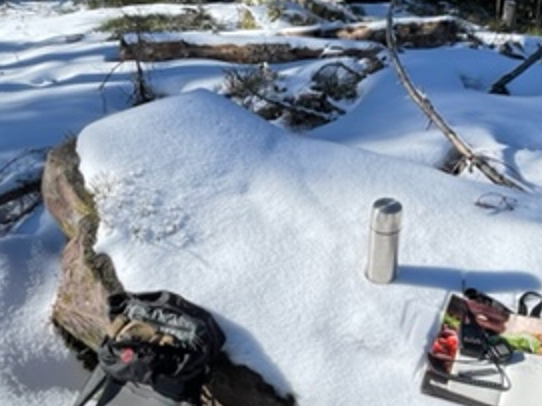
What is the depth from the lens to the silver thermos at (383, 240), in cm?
195.6
